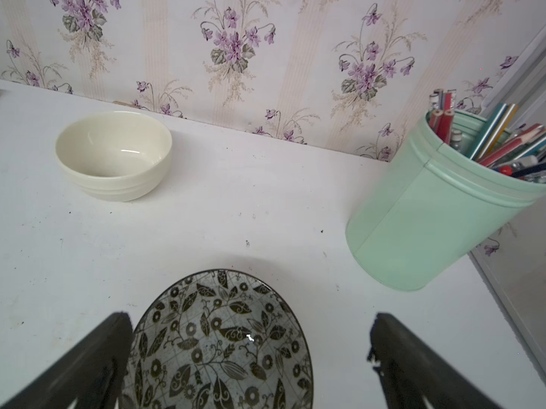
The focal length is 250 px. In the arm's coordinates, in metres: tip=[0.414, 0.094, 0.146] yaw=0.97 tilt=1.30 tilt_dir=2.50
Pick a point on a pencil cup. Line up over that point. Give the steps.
Pencil cup: pixel (439, 201)
Going straight down, the gripper lands at: (217, 399)
Offset right in the picture ≈ 0.164 m
Offset up in the picture ≈ 0.110 m
Picture right, in the arm's axes = (cos(yaw), sin(yaw)) = (cos(0.97), sin(0.97)) = (0.565, 0.825)
Picture up, in the arm's axes = (-sin(yaw), cos(yaw)) = (-0.825, 0.565)
Move = offset right · picture right + offset up · picture up = 0.164 · (0.565, 0.825) + 0.110 · (-0.825, 0.565) = (0.002, 0.197) m
Goal = tip + move = (0.414, 0.094) + (0.002, 0.197) = (0.416, 0.291) m
Length of the move = √(0.002² + 0.197²) = 0.197 m
Lined up before the move (within 0.02 m)? 0.197 ≥ 0.02, so no
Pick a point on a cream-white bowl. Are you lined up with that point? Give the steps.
Cream-white bowl: pixel (114, 147)
Going straight down, the gripper lands at: (217, 399)
Offset right in the picture ≈ -0.157 m
Offset up in the picture ≈ 0.232 m
Picture right, in the arm's axes = (cos(yaw), sin(yaw)) = (cos(0.97), sin(0.97)) = (0.565, 0.825)
Picture up, in the arm's axes = (-sin(yaw), cos(yaw)) = (-0.825, 0.565)
Move = offset right · picture right + offset up · picture up = -0.157 · (0.565, 0.825) + 0.232 · (-0.825, 0.565) = (-0.280, 0.002) m
Goal = tip + move = (0.414, 0.094) + (-0.280, 0.002) = (0.134, 0.096) m
Length of the move = √((-0.280)² + 0.002²) = 0.280 m
Lined up (within 0.02 m)? 0.280 ≥ 0.02, so no
